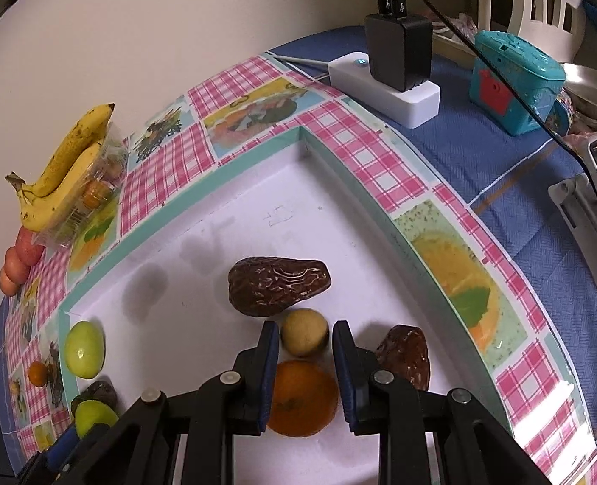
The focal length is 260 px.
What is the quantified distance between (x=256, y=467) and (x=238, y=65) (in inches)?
18.33

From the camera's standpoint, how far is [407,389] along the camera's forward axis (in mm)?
65

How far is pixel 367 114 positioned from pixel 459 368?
0.197m

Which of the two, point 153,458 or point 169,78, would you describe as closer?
point 153,458

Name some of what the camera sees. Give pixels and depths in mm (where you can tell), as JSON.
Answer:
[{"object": "teal toy", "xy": [516, 81]}, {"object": "small tan round fruit", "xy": [305, 332], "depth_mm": 109}]

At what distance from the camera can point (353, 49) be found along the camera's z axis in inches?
11.35

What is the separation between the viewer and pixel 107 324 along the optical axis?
17.9 centimetres

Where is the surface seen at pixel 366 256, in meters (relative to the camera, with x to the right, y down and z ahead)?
(0.040, 0.008, 0.149)

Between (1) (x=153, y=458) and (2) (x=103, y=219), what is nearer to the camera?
(1) (x=153, y=458)

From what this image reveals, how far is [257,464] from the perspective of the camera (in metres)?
0.109

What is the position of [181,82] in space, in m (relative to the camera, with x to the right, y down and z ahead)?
(-0.186, -0.260, 0.328)

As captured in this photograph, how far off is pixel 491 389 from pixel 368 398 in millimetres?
71

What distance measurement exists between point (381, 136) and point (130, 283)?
0.240 metres

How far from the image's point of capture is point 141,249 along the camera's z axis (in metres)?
0.188

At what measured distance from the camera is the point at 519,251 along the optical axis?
4.93 inches

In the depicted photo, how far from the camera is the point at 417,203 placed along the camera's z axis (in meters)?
0.159

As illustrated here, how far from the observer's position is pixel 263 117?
0.751 feet

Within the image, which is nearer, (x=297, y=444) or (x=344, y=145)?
(x=297, y=444)
